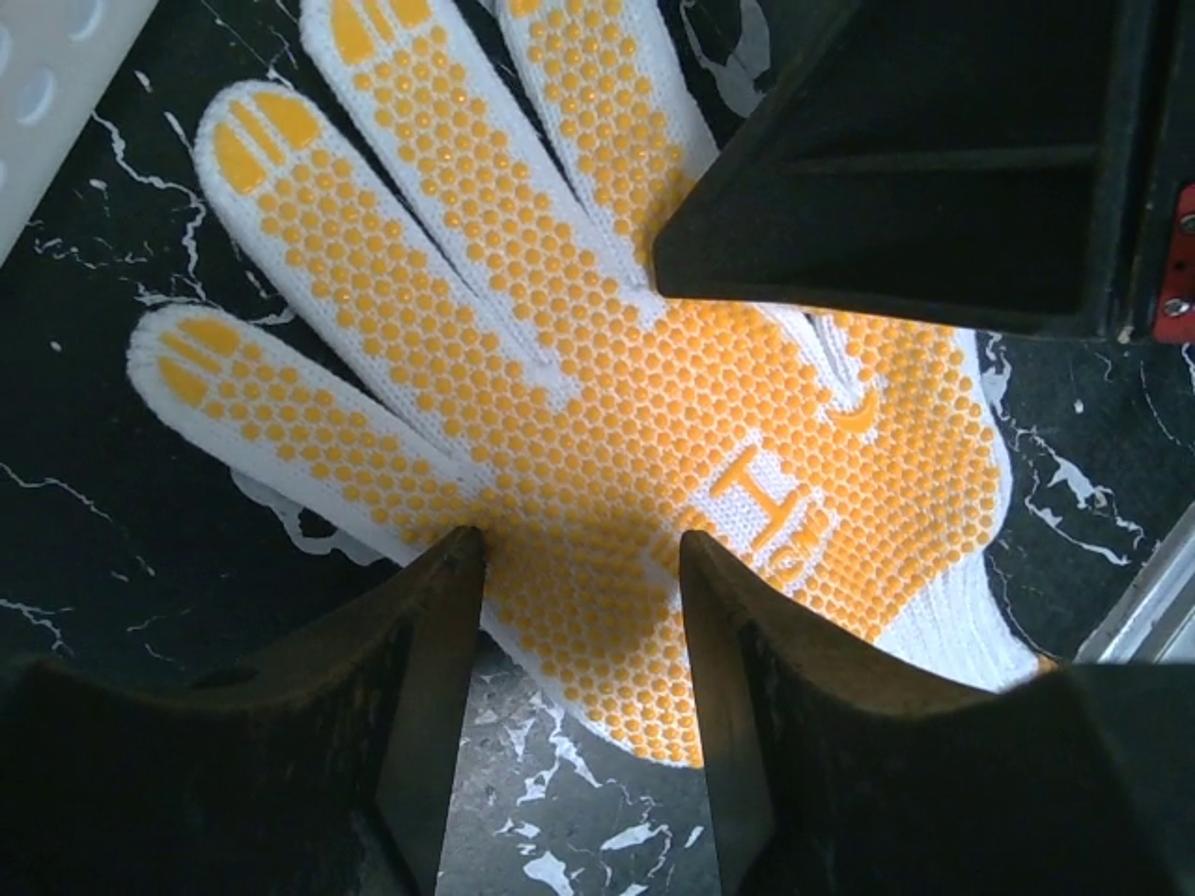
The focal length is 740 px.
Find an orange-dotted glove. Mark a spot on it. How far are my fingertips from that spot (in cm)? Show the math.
Where the fingertips would meet: at (579, 546), depth ~ 14.9 cm
Orange-dotted glove: at (587, 419), depth ~ 15.1 cm
Forward = object depth - fingertip depth = 15.1 - 14.9 = 0.2 cm
Right of the fingertips ~ 0.2 cm
Down from the fingertips ~ -2.6 cm
Distance = sqrt(forward**2 + right**2 + down**2) = sqrt(0.2**2 + 0.2**2 + (-2.6)**2) = 2.6 cm
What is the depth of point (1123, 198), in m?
0.087
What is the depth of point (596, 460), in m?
0.153
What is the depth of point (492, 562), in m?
0.150
